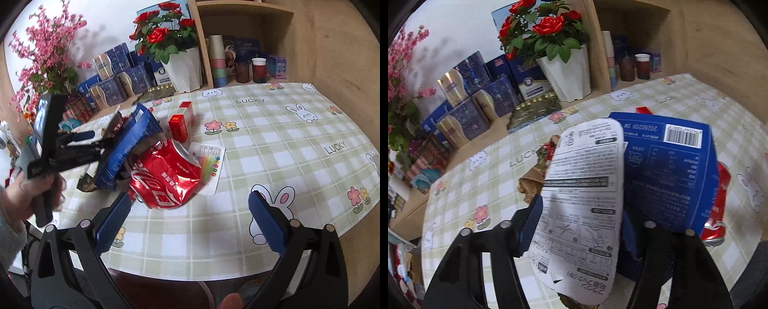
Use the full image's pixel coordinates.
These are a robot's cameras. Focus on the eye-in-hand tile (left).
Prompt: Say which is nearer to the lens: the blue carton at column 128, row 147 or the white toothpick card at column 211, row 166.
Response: The blue carton, by the look of it.

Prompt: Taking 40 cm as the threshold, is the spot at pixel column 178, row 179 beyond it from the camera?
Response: no

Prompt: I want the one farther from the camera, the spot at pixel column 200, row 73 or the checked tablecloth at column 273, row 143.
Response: the spot at pixel column 200, row 73

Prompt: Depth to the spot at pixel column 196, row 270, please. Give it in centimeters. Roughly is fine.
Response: The camera is 14 cm from the spot at pixel column 196, row 270.

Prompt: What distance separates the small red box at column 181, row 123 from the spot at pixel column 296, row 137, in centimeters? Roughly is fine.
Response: I'd say 25 cm.

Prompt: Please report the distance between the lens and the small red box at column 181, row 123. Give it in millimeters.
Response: It's 293 mm away.

